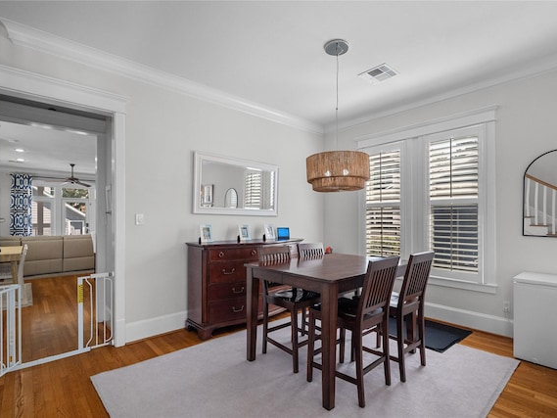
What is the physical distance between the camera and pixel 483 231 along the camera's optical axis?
3.35m

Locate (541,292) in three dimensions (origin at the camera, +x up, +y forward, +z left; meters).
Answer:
(-0.70, 2.56, -2.21)

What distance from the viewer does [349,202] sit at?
15.7ft

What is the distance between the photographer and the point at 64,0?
2.28 metres

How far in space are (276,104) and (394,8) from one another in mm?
2125

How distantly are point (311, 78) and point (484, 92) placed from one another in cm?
191

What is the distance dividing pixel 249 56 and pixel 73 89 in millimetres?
1591

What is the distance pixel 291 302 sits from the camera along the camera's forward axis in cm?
256

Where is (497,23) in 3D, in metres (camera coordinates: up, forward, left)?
(1.45, 2.41, -1.72)

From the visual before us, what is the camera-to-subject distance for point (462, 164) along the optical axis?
354 cm

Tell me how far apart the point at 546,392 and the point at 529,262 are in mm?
1301

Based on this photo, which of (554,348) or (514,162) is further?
(514,162)

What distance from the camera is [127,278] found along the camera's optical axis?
3172 mm

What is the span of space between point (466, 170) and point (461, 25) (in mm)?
1614

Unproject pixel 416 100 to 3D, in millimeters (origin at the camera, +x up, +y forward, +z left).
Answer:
(1374, 3934, -1748)

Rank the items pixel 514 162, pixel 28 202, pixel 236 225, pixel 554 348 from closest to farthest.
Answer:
pixel 554 348
pixel 514 162
pixel 236 225
pixel 28 202

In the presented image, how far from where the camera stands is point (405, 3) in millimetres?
2220

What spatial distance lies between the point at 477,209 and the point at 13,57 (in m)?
4.56

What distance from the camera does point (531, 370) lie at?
97.5 inches

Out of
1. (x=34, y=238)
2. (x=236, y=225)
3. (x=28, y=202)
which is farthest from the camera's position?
(x=28, y=202)

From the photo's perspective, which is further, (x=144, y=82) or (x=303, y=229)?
(x=303, y=229)

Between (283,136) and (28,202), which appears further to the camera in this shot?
(28,202)

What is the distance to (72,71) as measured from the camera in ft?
9.50
